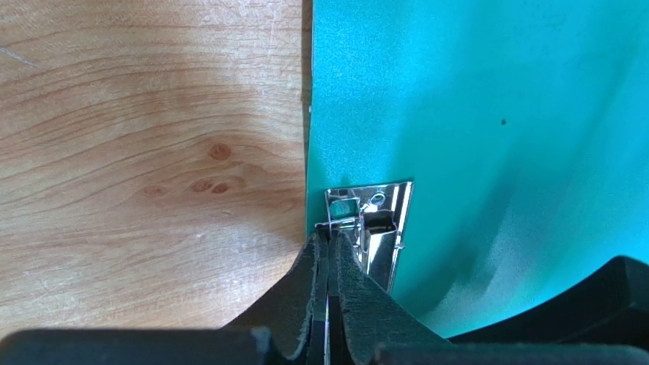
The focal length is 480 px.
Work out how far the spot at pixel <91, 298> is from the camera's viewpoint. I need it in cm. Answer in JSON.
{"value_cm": 13}
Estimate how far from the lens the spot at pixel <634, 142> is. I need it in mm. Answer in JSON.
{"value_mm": 174}
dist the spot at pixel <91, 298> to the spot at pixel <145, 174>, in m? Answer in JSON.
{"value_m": 0.04}
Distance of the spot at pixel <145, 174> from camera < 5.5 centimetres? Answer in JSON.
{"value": false}
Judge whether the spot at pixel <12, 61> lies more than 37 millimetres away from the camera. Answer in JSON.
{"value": true}
